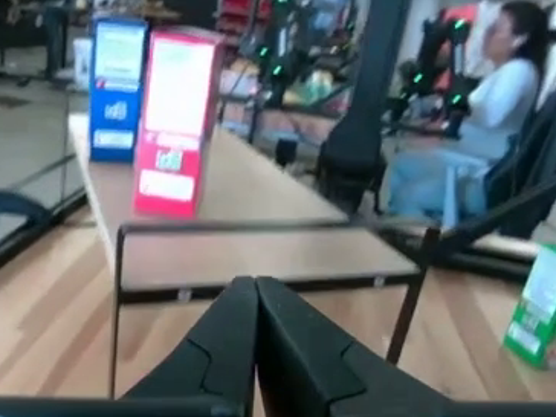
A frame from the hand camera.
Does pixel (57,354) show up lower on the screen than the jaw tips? Yes.
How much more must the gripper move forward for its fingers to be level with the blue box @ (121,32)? About 32.6 centimetres.
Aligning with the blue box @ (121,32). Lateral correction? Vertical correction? Left 8.6 centimetres, up 5.8 centimetres.
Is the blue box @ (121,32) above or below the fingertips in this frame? Above.
